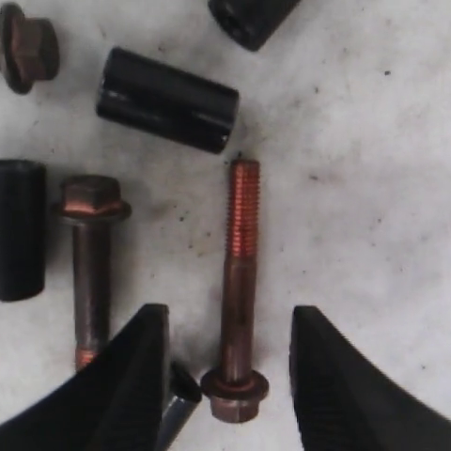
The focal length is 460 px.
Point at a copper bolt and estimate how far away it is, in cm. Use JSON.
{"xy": [241, 300], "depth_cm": 13.3}
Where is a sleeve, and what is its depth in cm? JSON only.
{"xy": [7, 230], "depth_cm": 11.4}
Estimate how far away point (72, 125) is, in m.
0.126
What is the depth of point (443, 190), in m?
0.146
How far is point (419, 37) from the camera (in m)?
0.135
